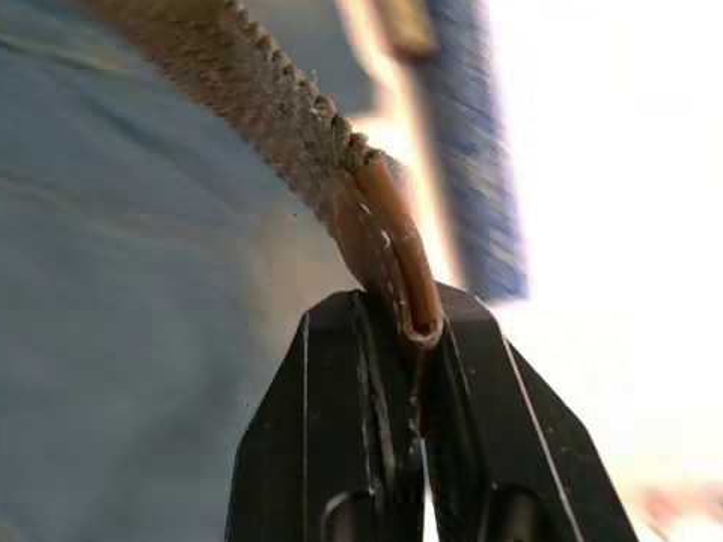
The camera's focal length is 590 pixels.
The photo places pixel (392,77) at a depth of 56.0 cm.
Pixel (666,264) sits 58.1 cm from the camera.
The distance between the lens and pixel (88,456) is 22.2 cm.
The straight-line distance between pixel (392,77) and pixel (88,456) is 44.3 cm.
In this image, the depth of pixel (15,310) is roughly 21.1 cm.
